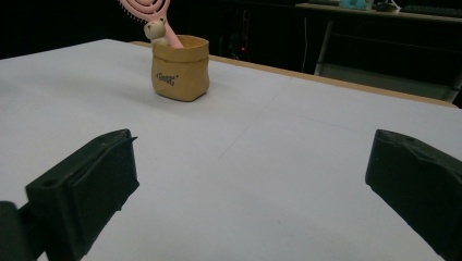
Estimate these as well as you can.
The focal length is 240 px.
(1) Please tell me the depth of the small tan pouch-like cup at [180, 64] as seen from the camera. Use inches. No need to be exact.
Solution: 12 in.
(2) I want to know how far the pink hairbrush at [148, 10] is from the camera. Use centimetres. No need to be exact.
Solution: 30 cm.
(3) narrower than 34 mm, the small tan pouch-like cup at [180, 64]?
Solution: No.
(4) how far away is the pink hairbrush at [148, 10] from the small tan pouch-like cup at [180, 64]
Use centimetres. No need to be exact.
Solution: 8 cm.
